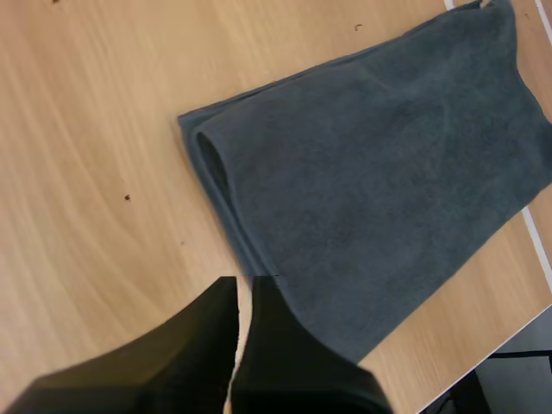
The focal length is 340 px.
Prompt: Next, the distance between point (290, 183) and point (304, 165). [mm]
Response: 17

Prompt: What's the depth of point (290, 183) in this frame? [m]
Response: 0.221

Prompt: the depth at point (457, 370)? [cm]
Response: 26.6

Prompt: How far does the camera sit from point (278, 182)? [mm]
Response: 218

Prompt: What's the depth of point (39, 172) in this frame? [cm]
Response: 16.7

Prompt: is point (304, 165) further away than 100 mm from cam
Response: Yep.

